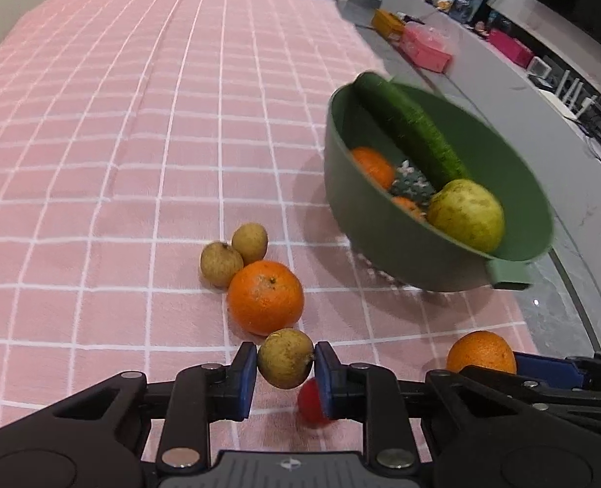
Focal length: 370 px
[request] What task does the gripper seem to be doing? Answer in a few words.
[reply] Picking up small fruit
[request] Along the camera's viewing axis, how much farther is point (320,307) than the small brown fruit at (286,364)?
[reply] 10.9 centimetres.
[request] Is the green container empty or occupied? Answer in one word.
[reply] Occupied
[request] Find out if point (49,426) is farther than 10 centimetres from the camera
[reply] No.
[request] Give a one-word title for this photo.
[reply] Fruit
